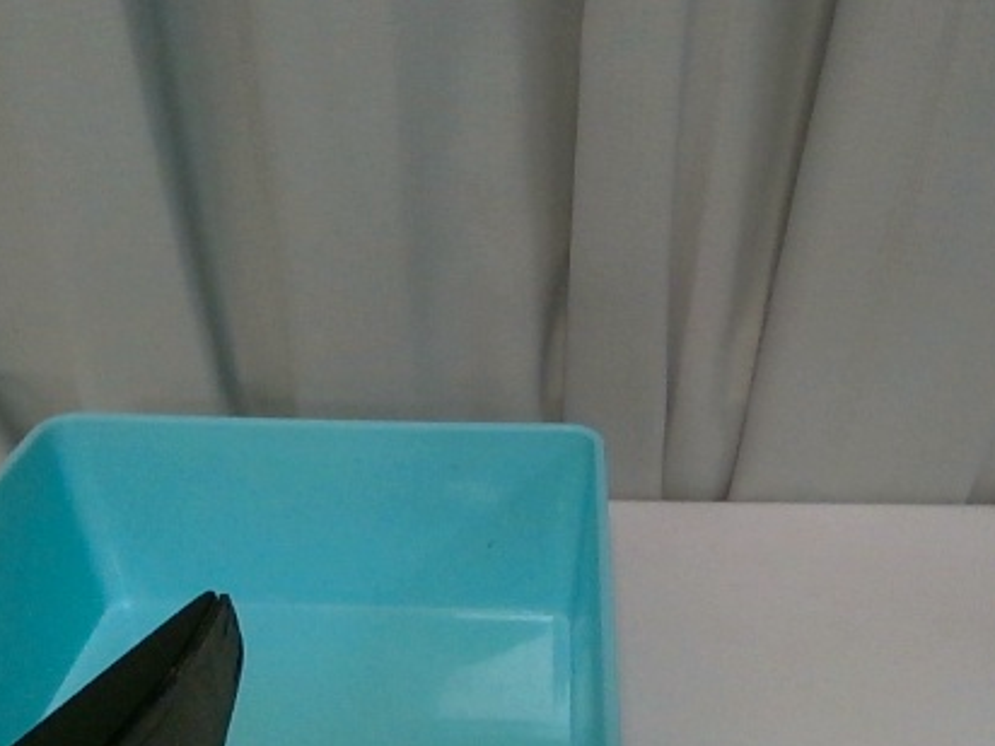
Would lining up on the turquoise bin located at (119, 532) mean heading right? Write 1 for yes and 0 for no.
0
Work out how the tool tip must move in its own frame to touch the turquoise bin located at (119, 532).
19.6 cm left, then 20.7 cm down, then 27.7 cm forward
